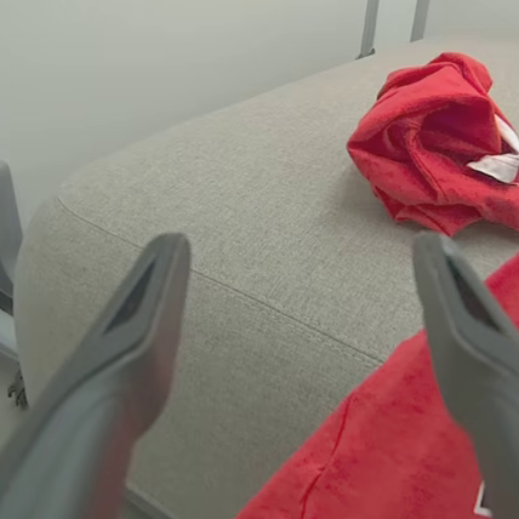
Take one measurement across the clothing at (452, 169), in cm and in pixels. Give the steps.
Actual span ≈ 10.0 cm
Endpoints: (394, 218), (508, 122)
Apparent span = √((508 - 394)² + (218 - 122)²) = 149 px
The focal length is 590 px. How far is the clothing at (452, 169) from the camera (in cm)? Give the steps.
Depth = focal length × actual span / apparent span = 590 × 10.0 / 149 = 39.6 cm
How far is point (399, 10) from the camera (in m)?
1.502
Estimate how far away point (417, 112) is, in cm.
38.8
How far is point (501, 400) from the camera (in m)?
0.068
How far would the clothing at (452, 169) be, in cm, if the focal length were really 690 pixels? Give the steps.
Depth = focal length × actual span / apparent span = 690 × 10.0 / 149 = 46.3 cm
